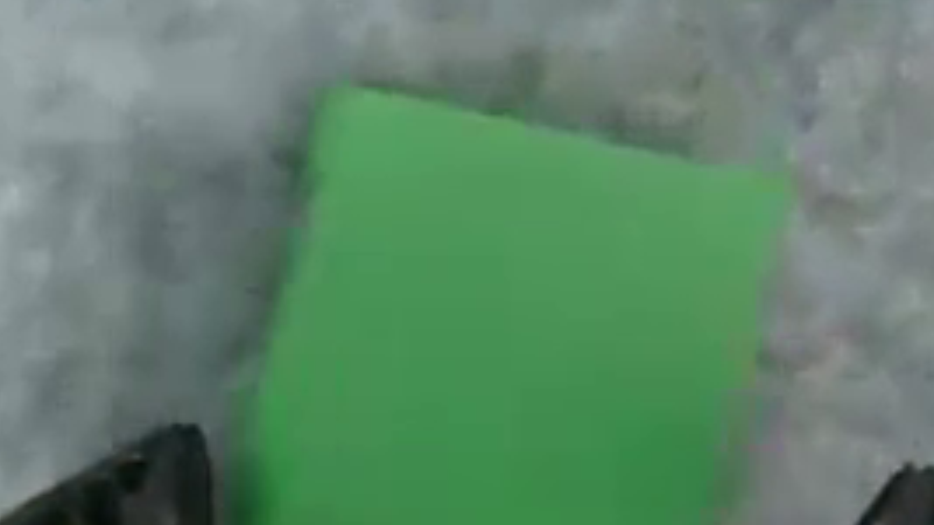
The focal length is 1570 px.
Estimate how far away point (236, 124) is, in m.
0.124
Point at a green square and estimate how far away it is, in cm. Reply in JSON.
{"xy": [508, 358], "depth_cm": 12.0}
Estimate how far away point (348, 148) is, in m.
0.117
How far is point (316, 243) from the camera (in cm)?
11.7
